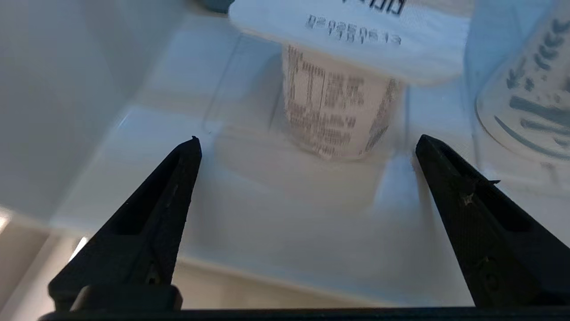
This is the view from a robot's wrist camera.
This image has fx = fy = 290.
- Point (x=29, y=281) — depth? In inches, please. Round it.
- ~6 in.
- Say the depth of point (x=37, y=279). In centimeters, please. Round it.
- ~16 cm.
